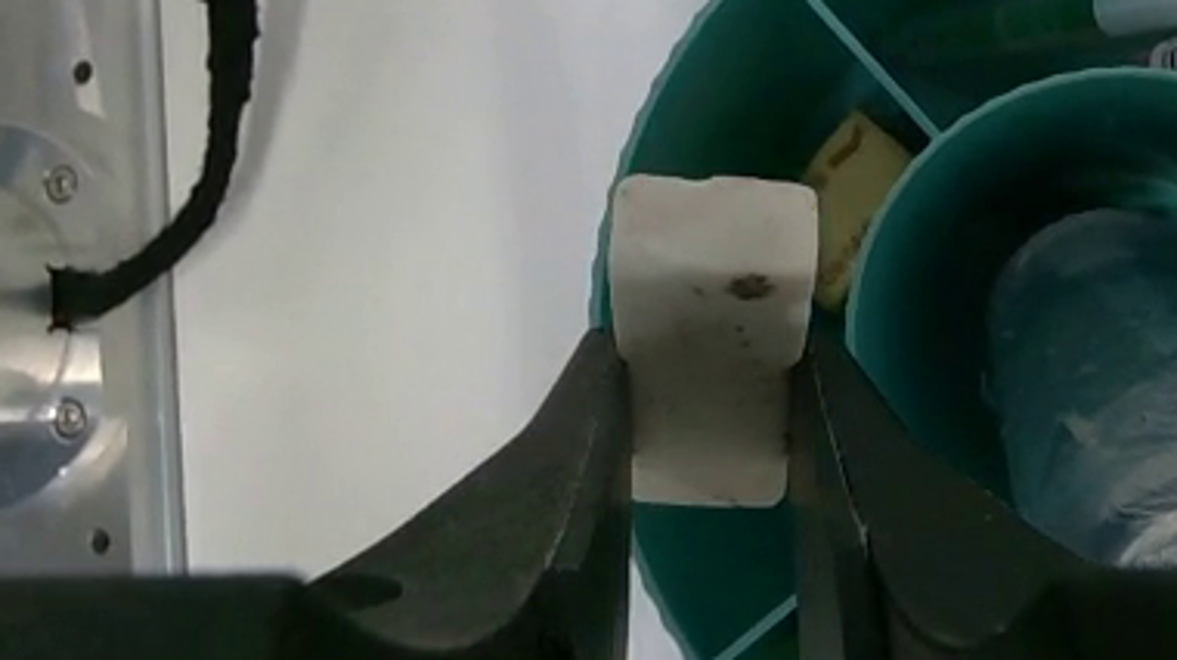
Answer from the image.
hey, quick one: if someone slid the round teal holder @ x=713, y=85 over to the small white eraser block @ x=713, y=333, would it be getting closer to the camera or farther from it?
closer
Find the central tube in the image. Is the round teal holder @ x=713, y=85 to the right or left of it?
left
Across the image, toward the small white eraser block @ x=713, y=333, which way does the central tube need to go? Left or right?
left
